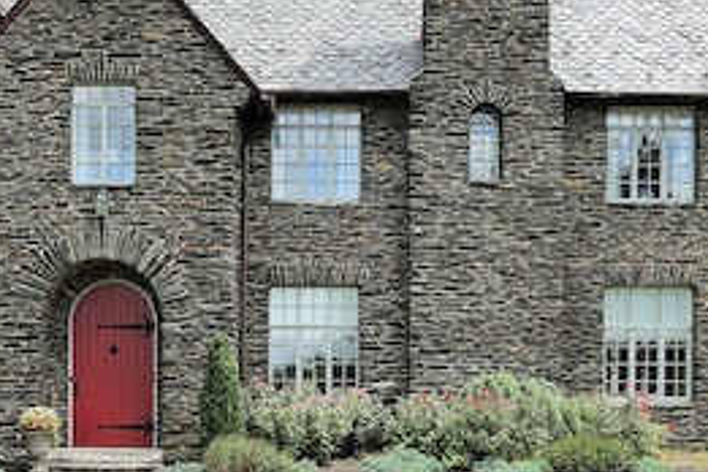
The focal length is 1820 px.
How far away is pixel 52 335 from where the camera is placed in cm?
2683

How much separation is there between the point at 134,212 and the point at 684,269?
8565mm

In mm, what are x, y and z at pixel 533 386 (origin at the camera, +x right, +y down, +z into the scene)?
(2557, 2145, 26140)

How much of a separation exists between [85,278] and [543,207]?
6.95m

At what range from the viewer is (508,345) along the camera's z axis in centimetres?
2724

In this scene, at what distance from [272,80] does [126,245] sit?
3.49 m

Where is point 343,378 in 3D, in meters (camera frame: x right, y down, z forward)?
(-0.17, 2.15, 27.65)

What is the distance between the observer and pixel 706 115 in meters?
28.4

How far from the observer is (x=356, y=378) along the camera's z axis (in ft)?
90.5

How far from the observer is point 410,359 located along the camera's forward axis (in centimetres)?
2727

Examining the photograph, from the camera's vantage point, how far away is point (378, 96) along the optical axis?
27651 mm

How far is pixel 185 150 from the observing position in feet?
87.5

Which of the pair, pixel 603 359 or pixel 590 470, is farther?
pixel 603 359

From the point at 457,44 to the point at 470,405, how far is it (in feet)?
18.8

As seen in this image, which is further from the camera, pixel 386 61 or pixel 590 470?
pixel 386 61

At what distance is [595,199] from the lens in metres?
28.2

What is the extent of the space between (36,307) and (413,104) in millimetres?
6362

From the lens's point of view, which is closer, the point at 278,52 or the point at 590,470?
the point at 590,470

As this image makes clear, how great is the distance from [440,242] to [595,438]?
173 inches

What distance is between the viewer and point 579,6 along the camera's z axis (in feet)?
97.6

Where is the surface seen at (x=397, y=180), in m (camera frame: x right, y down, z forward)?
(0.66, -0.85, 27.77)
